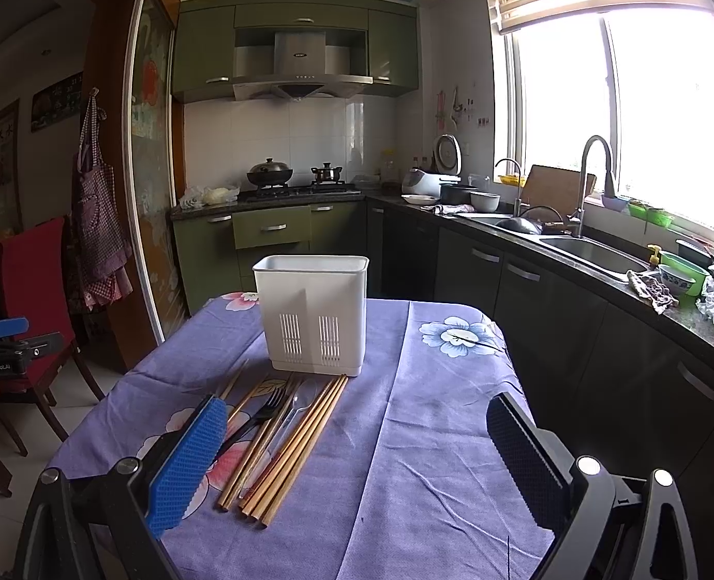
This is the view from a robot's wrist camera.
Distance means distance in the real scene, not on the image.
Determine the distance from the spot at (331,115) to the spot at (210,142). About 0.96 meters
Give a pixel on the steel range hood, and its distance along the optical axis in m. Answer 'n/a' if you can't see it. (299,80), 1.72 meters
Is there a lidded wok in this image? Yes
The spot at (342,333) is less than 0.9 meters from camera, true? Yes
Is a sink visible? Yes
